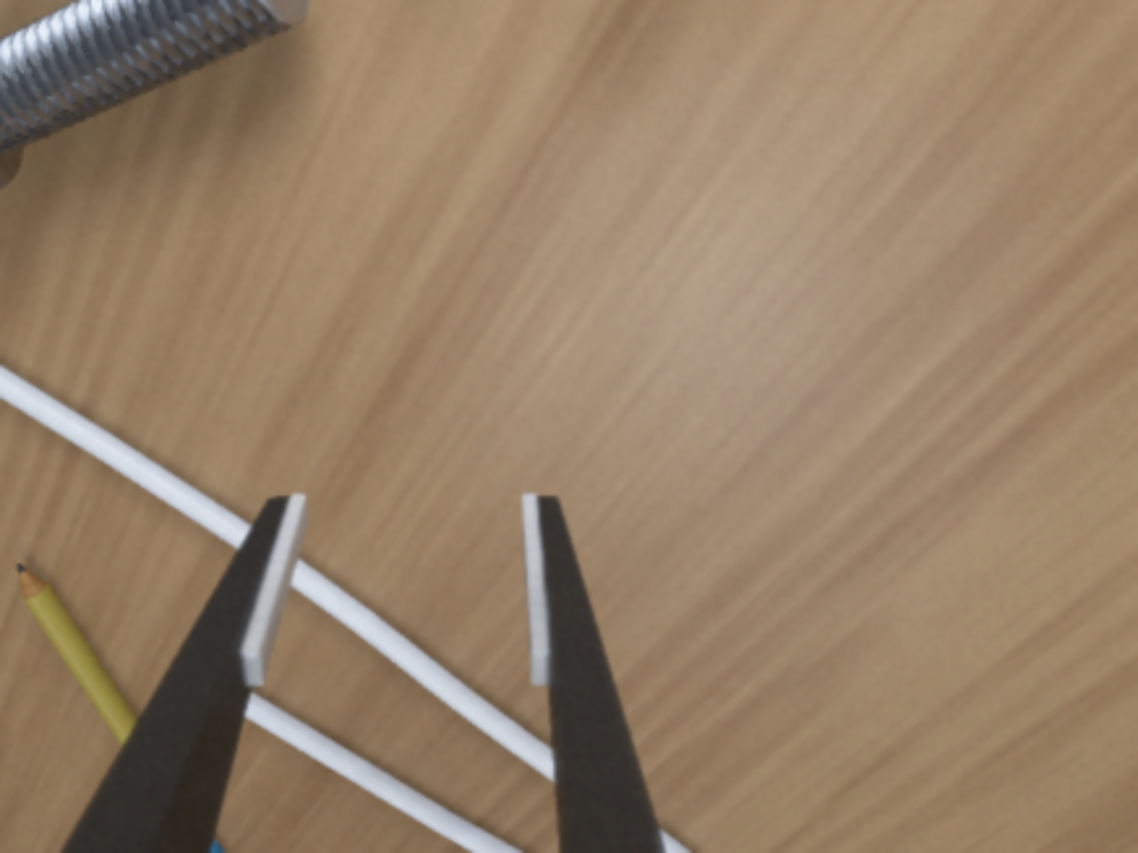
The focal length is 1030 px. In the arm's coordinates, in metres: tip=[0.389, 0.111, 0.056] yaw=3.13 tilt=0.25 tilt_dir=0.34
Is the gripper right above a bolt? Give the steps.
Bolt: pixel (63, 66)
Going straight down, the gripper lands at: (530, 269)
Offset right in the image ≈ -0.080 m
Offset up in the image ≈ 0.042 m
Image right, in the arm's axes = (cos(yaw), sin(yaw)) = (cos(3.13), sin(3.13)) = (-1.000, 0.012)
Image up, in the arm's axes = (-sin(yaw), cos(yaw)) = (-0.012, -1.000)
Move = offset right · image right + offset up · image up = -0.080 · (-1.000, 0.012) + 0.042 · (-0.012, -1.000) = (0.079, -0.043) m
Target = tip + move = (0.389, 0.111) + (0.079, -0.043) = (0.468, 0.068) m
Distance to move = √(0.079² + (-0.043)²) = 0.090 m
Lined up (within 0.02 m)? 0.090 ≥ 0.02, so no
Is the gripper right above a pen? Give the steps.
Pen: pixel (79, 658)
Going straight down, the gripper lands at: (530, 269)
Offset right in the image ≈ -0.126 m
Offset up in the image ≈ -0.131 m
Image right, in the arm's axes = (cos(yaw), sin(yaw)) = (cos(3.13), sin(3.13)) = (-1.000, 0.012)
Image up, in the arm's axes = (-sin(yaw), cos(yaw)) = (-0.012, -1.000)
Move = offset right · image right + offset up · image up = -0.126 · (-1.000, 0.012) + (-0.131) · (-0.012, -1.000) = (0.128, 0.129) m
Target = tip + move = (0.389, 0.111) + (0.128, 0.129) = (0.517, 0.240) m
Distance to move = √(0.128² + 0.129²) = 0.182 m
Lined up (within 0.02 m)? 0.182 ≥ 0.02, so no
